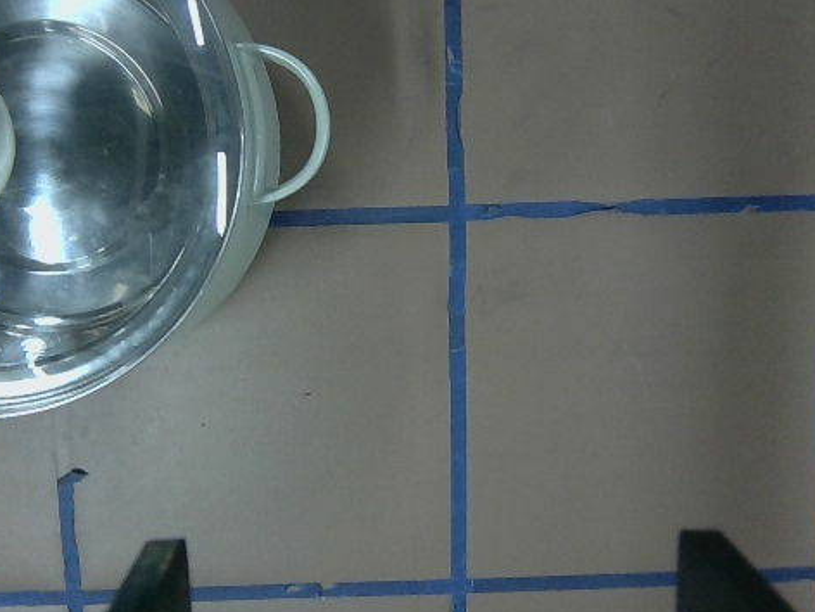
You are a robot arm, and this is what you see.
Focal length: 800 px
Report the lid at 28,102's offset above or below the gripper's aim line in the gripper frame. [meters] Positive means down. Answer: -0.117
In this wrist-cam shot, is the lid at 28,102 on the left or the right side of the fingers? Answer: left
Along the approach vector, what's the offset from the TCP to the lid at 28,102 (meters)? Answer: 0.267
